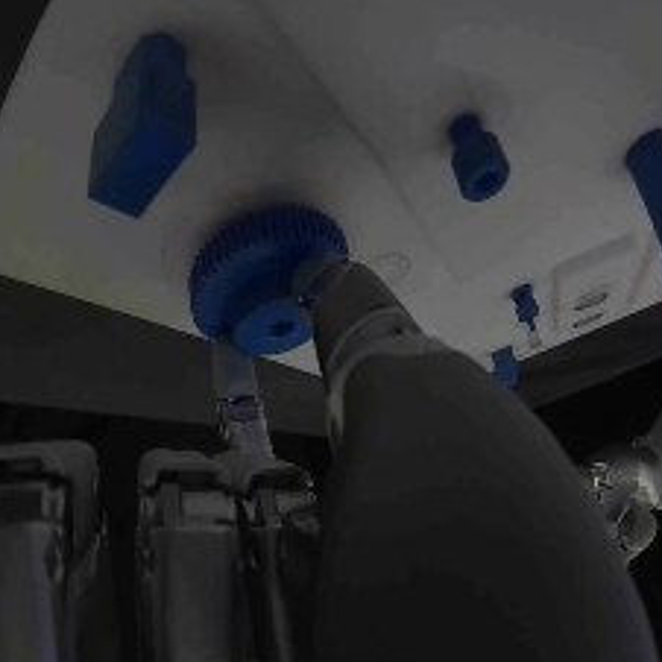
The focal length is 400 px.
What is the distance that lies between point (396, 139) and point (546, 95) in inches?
1.61

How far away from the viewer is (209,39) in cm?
7.7

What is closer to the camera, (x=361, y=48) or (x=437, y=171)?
(x=361, y=48)

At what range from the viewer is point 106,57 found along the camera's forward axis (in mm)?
72

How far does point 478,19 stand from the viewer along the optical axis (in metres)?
0.07

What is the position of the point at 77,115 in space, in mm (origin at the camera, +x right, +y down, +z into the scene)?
(-61, -44, 80)

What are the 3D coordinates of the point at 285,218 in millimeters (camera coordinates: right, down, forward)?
(-14, -29, 126)

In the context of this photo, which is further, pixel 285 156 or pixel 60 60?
pixel 285 156

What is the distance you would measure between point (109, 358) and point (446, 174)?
176 millimetres

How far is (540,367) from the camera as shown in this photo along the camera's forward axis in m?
0.41

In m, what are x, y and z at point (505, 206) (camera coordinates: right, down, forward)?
(0.059, -0.036, 0.126)

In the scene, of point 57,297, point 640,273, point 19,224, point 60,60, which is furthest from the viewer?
point 640,273

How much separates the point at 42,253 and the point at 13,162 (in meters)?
0.03

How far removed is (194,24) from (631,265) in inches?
9.56

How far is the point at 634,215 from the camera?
0.17 meters

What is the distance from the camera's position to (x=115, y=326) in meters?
0.17

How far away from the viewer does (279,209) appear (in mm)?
126

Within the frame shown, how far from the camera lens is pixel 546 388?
0.54m

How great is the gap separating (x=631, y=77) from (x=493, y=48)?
0.150 ft

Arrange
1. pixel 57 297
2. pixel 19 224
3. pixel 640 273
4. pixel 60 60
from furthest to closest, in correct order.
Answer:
pixel 640 273, pixel 57 297, pixel 19 224, pixel 60 60

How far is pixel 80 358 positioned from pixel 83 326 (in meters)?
0.03

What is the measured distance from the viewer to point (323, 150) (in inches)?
4.43

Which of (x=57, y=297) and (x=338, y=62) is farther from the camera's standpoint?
(x=57, y=297)
